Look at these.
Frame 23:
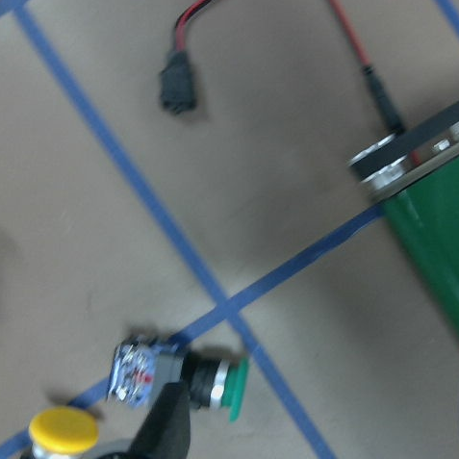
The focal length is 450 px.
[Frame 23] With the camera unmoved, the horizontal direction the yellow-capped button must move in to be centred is right.
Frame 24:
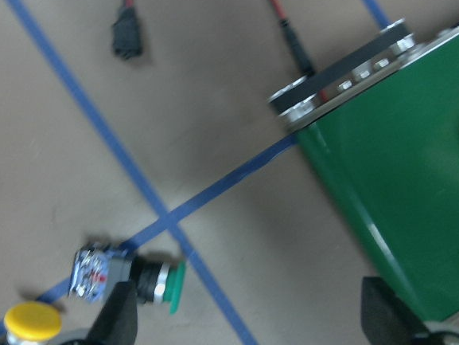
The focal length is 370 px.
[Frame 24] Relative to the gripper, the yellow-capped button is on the left.
